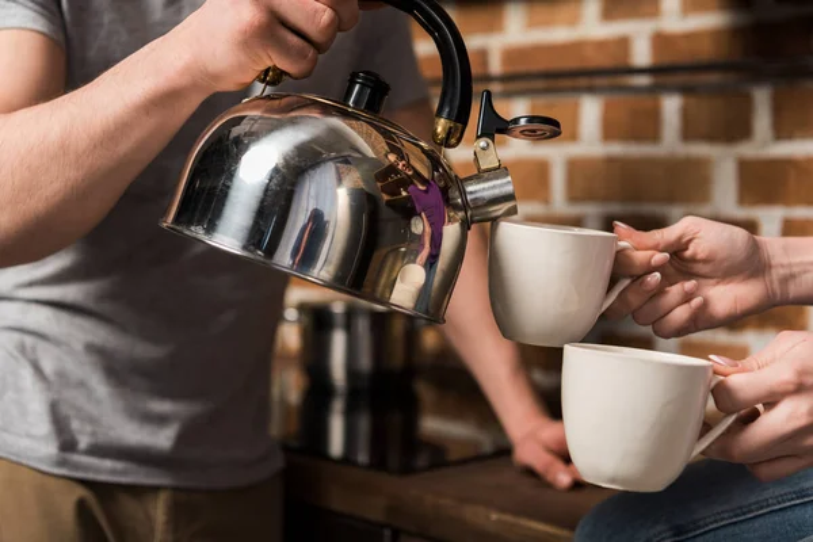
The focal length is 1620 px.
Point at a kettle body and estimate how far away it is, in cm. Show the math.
Pixel: (327, 199)
Opposite edges: (191, 156), (465, 245)
Size in pixels = √((465 − 191)² + (245 − 156)²) = 288 px
Actual size ≈ 18.9 cm
Distance = focal length × actual size / size in pixels = 1620 × 18.9 / 288 = 106.3 cm
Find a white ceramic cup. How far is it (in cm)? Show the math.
Pixel: (634, 413)
Opposite edges: (563, 397), (721, 432)
Size in pixels = √((721 − 563)² + (432 − 397)²) = 162 px
Actual size ≈ 11.1 cm
Distance = focal length × actual size / size in pixels = 1620 × 11.1 / 162 = 111.0 cm
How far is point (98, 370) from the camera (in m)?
1.400
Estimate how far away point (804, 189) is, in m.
1.557
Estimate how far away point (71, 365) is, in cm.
139.8
